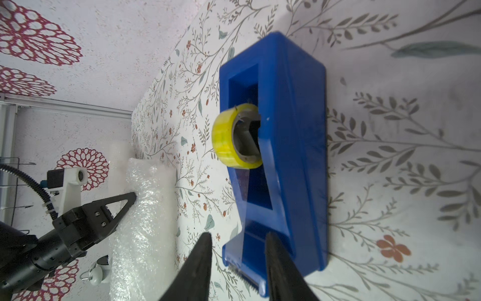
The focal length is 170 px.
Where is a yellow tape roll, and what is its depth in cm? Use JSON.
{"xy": [223, 135], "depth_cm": 10.5}
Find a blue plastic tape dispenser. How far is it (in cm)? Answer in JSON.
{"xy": [293, 130], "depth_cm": 10.4}
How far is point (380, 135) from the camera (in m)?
0.111
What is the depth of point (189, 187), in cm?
32.2
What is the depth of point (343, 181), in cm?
12.7
